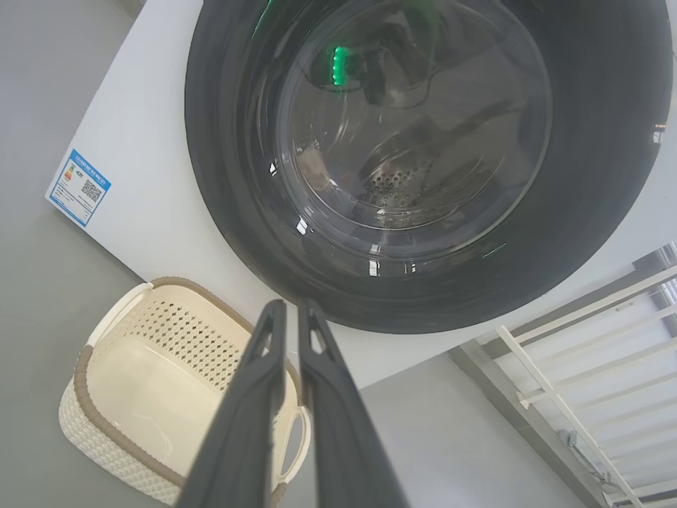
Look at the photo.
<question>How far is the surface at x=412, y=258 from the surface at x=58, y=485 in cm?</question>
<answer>Approx. 49.1cm</answer>
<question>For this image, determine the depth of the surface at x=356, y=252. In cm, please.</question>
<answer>Approx. 46.1cm</answer>
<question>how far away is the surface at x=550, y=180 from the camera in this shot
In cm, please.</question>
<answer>Approx. 38.8cm</answer>
